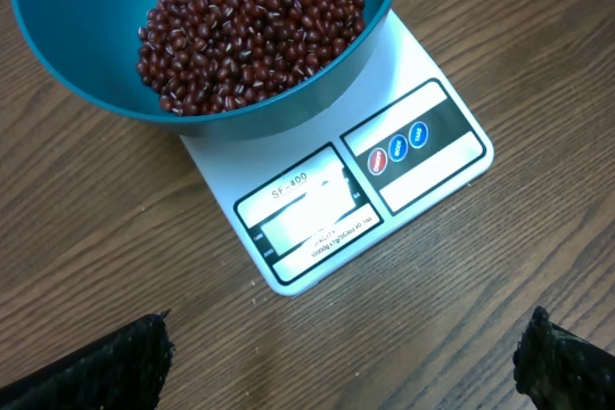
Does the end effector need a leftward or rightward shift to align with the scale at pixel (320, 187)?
left

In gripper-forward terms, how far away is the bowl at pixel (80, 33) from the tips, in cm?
about 12.1 cm

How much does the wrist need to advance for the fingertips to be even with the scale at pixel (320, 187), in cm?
about 12.4 cm

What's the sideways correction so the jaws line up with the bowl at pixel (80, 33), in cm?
left by 12.8 cm

